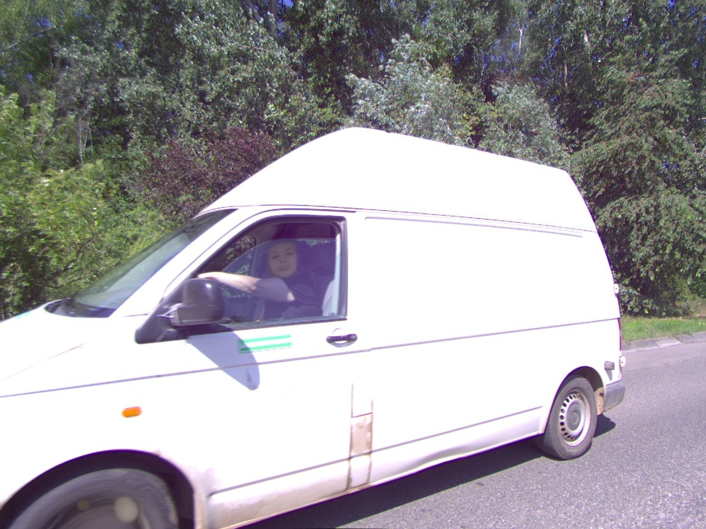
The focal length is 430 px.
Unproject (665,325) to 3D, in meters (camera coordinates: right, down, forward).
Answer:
(7.38, 1.39, 10.46)

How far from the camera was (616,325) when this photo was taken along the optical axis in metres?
3.93

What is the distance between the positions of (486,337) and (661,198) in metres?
14.3

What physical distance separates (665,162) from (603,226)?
16.2 meters

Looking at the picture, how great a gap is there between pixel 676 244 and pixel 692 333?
210 inches

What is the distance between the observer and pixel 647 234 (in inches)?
569

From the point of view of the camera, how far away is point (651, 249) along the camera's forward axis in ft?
48.8

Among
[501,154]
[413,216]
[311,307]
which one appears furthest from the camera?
[501,154]

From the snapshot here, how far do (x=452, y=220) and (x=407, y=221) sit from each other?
1.33 feet

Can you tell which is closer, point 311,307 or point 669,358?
point 311,307

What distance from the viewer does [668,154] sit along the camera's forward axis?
1640cm

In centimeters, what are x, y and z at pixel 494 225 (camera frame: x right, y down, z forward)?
(106, -28, 328)

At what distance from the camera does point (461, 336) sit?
2897 millimetres

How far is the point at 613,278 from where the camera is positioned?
160 inches

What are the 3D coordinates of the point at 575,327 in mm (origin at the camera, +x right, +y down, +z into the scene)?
(1803, 496, 3575)

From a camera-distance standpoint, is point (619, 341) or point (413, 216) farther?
point (619, 341)

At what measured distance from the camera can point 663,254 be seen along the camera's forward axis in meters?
14.5

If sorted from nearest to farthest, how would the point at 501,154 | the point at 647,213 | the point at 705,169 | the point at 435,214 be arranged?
the point at 435,214 < the point at 501,154 < the point at 647,213 < the point at 705,169

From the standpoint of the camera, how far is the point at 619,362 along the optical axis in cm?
421

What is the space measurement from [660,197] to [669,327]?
5.93 metres

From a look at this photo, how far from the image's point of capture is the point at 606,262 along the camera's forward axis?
404 cm

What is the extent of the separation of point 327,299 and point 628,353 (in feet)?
10.7

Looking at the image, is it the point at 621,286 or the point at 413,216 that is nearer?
the point at 413,216
